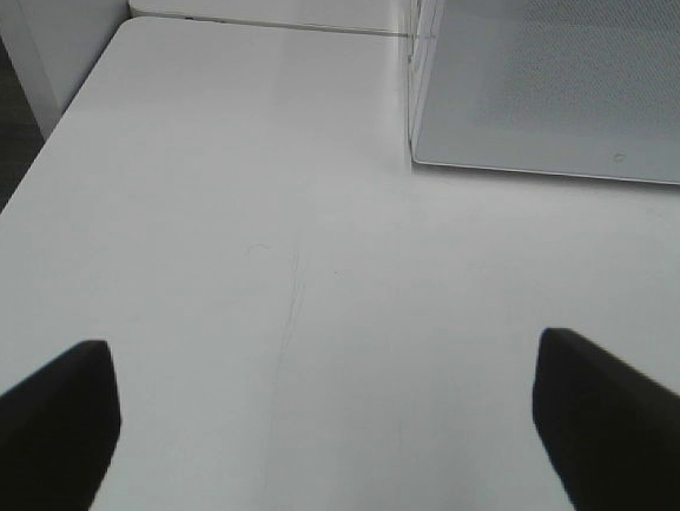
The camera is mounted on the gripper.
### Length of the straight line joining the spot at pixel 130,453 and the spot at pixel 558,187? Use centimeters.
42 centimeters

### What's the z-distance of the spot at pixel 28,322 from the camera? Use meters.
0.42 meters

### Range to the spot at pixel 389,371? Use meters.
0.41 meters

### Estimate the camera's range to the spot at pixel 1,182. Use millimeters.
1429 millimeters

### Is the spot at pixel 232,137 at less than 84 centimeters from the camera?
Yes

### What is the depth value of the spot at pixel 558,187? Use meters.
0.54 meters

